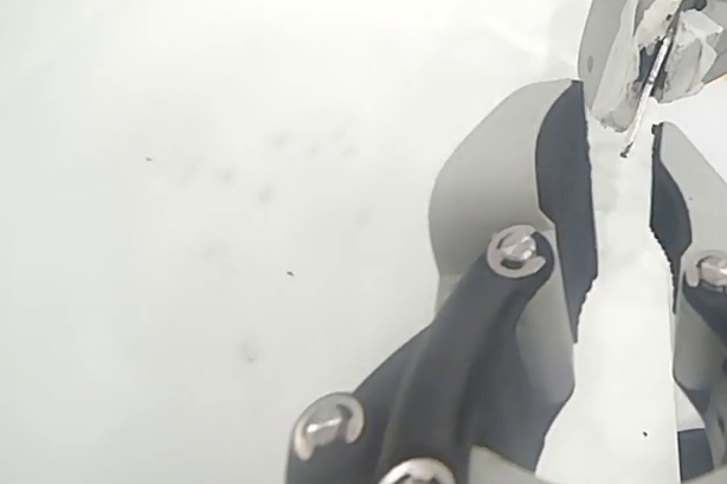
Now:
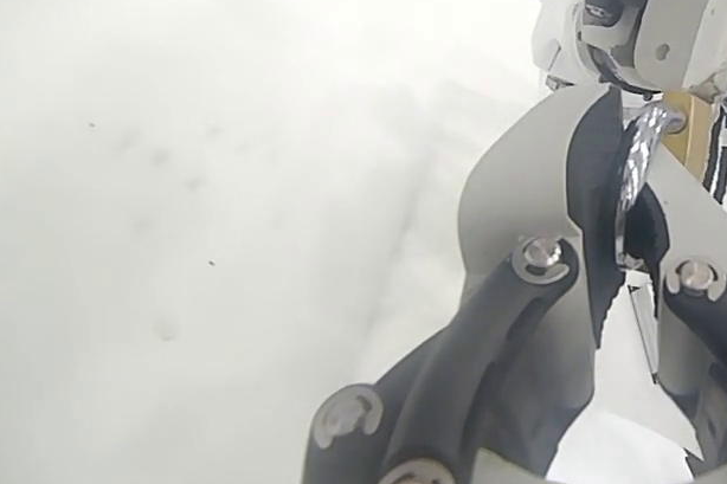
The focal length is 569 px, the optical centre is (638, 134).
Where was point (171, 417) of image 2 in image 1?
[264, 439]
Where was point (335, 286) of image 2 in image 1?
[432, 274]
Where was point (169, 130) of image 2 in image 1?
[232, 148]
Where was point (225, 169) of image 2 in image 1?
[296, 175]
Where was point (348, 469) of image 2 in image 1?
on the gripper
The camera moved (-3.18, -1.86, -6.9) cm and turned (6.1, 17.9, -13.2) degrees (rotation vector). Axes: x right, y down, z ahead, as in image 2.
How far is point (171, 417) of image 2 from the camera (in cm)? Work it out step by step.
Match in image 1: (264, 439)
Lens distortion: too large to triangulate
Depth by eye ≈ 19.5 cm
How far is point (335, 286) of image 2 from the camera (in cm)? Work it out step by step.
Match in image 1: (432, 274)
Lens distortion: small
Corrected for the turn = (432, 274) rotated by (-6.1, -17.9, 13.2) degrees = (142, 289)
Disparity in x = 142 - 335 = -193 px
Pixels from centre = 142 - 638 = -496 px
Depth = (focal length * move right - pixels from centre * move ahead) / disparity = (569 * (-3.18) - (-496) * (-6.9)) / (-193) = (-1809.42 - 3422.4) / (-193) = -5231.82 / (-193) = 27.1 cm
